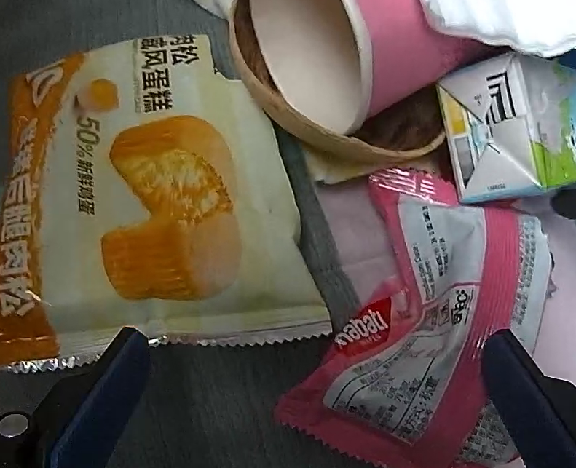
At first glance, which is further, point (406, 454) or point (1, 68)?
point (1, 68)

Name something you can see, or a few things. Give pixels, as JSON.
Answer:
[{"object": "yellow cake wrapper", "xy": [151, 208]}, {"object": "pink wafer wrapper", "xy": [435, 316]}, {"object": "brown paper dish", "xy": [325, 135]}, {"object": "pink paper cup", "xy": [368, 19]}]

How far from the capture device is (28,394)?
0.146 meters

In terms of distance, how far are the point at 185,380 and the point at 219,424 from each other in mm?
21

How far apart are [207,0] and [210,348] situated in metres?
0.172

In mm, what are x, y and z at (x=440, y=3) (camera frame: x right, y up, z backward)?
(46, 70, -117)

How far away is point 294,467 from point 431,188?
0.122 meters

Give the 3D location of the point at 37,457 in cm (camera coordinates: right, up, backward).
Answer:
(-4.6, -4.1, -6.4)

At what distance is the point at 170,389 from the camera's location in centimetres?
15.9

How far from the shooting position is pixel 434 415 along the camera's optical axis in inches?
5.47

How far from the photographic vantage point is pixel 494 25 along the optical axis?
0.387 feet

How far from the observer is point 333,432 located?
5.61 inches

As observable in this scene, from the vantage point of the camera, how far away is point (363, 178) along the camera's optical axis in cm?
19.7

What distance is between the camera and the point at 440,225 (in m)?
0.164

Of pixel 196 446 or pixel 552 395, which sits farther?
pixel 196 446

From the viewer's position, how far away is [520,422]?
0.271ft

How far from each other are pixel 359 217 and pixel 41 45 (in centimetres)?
18.9

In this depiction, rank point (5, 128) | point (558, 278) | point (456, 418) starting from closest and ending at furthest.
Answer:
point (456, 418)
point (5, 128)
point (558, 278)
